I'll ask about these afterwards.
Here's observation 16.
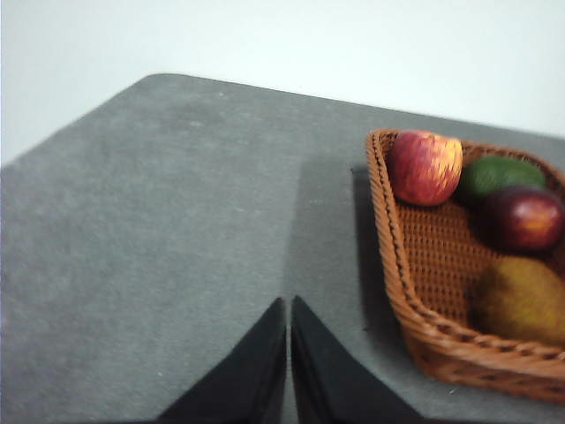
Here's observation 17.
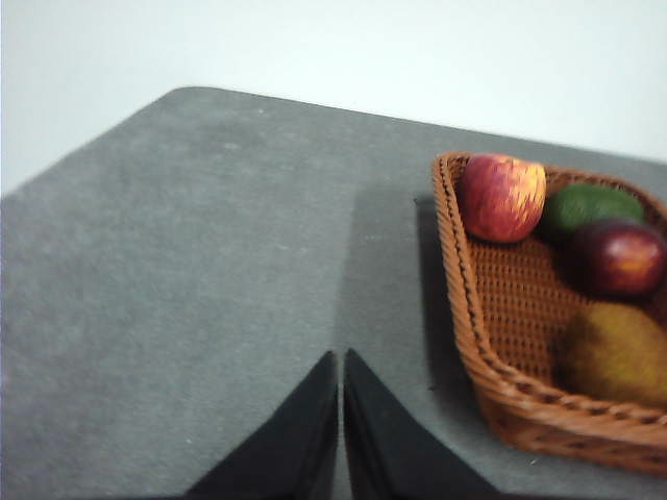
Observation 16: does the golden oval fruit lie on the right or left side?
right

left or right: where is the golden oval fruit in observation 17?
right

